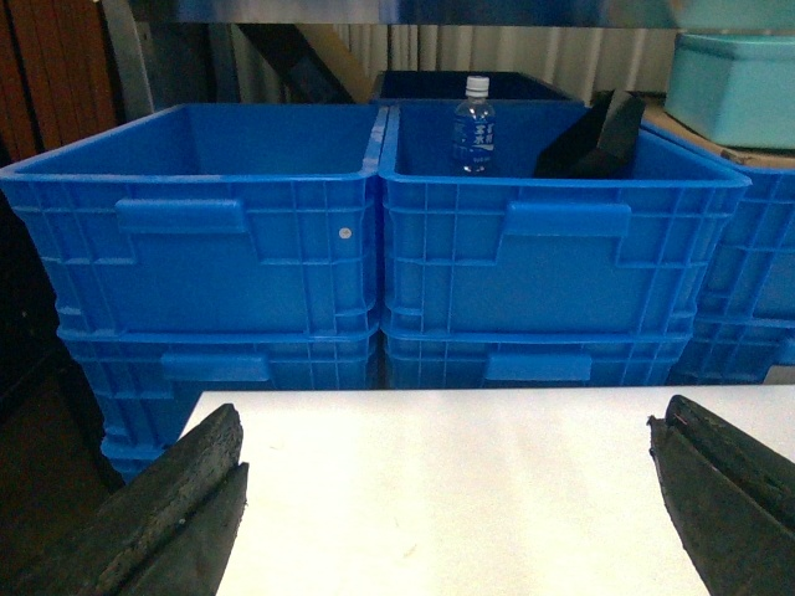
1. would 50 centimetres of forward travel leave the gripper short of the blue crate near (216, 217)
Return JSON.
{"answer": false}
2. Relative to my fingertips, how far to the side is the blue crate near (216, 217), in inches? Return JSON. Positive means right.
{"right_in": -6}
